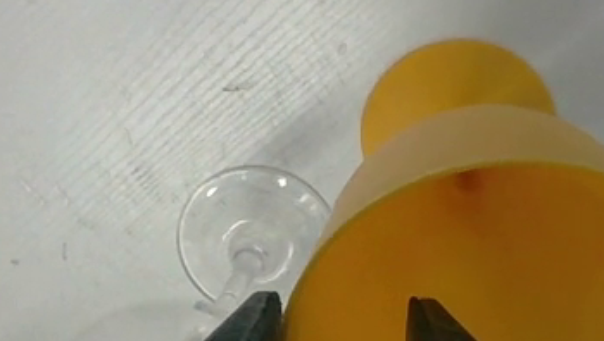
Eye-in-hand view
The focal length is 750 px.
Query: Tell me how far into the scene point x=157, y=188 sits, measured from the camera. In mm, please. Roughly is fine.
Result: 314 millimetres
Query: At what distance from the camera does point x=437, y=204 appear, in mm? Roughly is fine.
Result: 227 millimetres
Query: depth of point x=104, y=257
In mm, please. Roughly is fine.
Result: 329 millimetres
